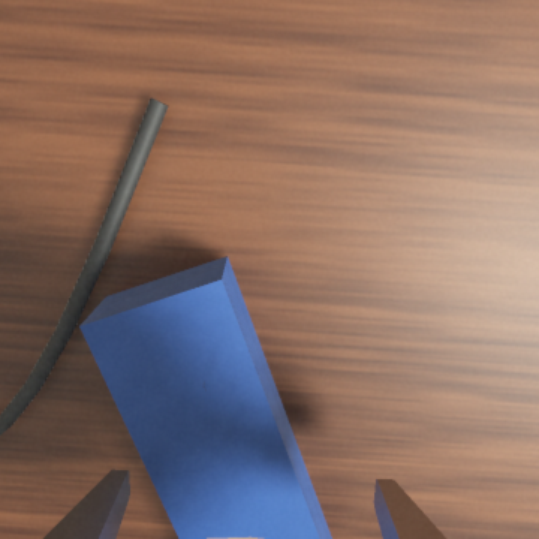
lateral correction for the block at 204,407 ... left
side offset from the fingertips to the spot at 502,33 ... right: 2 inches
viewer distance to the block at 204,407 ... 5 inches
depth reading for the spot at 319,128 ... 5 inches
